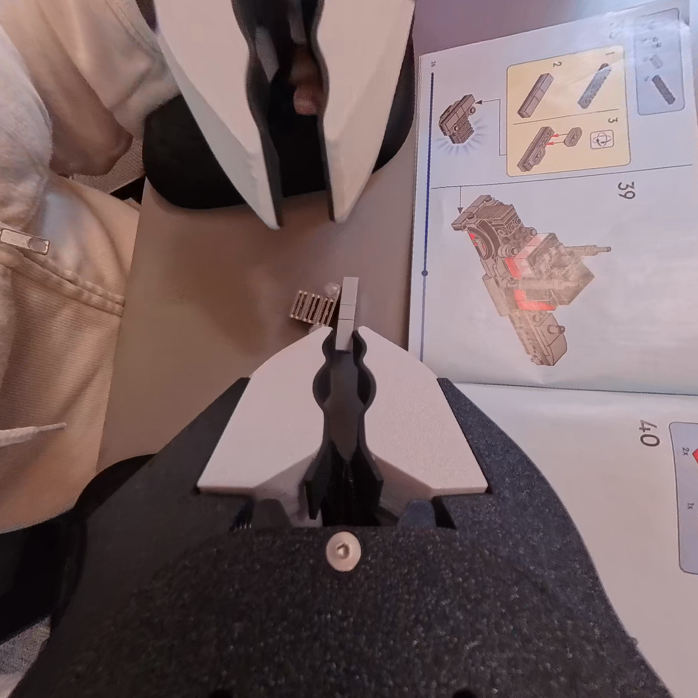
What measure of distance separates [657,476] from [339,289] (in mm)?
160

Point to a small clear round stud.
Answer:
(331, 290)

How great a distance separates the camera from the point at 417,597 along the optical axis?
0.148 feet

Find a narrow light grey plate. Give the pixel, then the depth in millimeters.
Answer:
(348, 313), 145 millimeters

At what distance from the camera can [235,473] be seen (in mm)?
66

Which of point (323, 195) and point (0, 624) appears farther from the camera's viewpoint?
point (0, 624)

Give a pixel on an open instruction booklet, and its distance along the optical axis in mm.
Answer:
(566, 264), 139 mm

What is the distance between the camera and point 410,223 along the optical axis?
16.2 centimetres

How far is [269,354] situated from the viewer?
170 mm

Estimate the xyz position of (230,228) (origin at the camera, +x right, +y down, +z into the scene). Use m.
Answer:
(-0.078, -0.079, 0.192)

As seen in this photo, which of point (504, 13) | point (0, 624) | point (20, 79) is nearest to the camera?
point (20, 79)

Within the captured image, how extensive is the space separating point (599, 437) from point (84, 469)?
0.997 ft

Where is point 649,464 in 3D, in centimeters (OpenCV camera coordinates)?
(12.2, 4.7, 11.9)

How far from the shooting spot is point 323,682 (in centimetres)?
3.8

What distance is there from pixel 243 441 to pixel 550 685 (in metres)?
0.067

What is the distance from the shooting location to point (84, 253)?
190mm

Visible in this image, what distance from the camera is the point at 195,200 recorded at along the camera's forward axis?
19.4cm

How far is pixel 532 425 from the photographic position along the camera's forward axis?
0.131m

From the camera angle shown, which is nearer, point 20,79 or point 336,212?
point 336,212

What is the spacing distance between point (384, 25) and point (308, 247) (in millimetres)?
107
